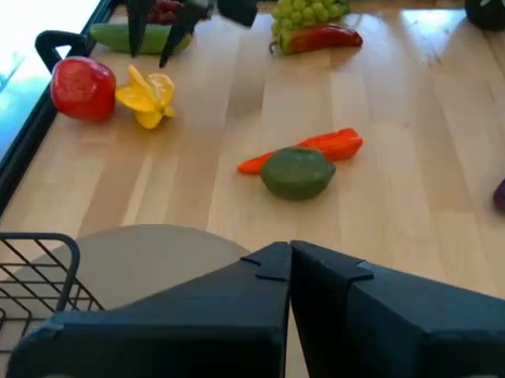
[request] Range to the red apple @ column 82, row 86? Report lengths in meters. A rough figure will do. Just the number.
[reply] 0.45
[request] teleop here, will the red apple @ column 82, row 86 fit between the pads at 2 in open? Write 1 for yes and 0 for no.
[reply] 0
